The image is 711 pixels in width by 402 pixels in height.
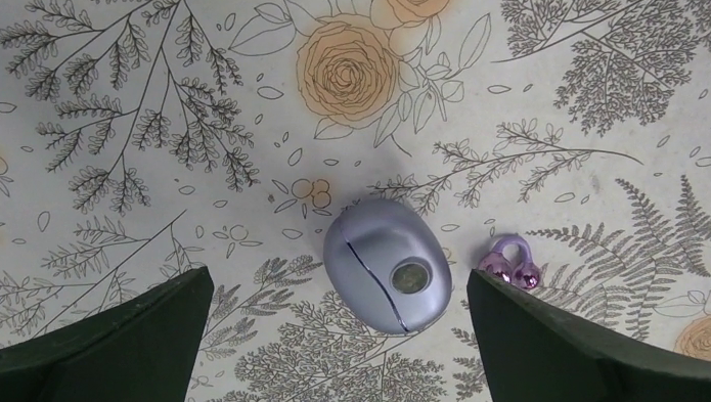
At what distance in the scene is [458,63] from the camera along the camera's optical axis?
17.1cm

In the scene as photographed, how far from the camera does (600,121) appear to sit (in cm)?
18.2

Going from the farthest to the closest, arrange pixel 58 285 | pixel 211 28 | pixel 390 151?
1. pixel 58 285
2. pixel 390 151
3. pixel 211 28

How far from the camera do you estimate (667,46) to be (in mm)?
171

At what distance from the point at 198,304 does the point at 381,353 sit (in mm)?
126

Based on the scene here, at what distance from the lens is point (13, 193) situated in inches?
7.38

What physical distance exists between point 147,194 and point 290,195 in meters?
0.06

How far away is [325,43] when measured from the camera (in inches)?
6.56

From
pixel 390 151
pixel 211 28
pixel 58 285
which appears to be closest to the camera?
pixel 211 28

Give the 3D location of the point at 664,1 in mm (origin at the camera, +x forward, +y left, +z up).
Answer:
(164, -112, 72)

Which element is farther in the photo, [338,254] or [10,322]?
[10,322]

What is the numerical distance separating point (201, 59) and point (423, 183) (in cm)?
10.2

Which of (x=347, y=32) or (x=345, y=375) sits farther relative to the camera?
(x=345, y=375)

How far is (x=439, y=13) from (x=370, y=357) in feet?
0.55

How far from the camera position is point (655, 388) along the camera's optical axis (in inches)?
2.33

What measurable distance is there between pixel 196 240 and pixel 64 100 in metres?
0.08

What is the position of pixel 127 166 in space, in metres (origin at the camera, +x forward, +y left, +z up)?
(0.184, 0.097, 0.015)

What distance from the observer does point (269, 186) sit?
190 millimetres

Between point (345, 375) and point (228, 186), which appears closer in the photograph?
point (228, 186)

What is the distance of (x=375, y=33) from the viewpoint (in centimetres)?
16.6

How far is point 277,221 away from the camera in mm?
197

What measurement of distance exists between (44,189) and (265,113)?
0.10m

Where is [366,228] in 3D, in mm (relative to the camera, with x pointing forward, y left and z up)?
(174, -4, -11)
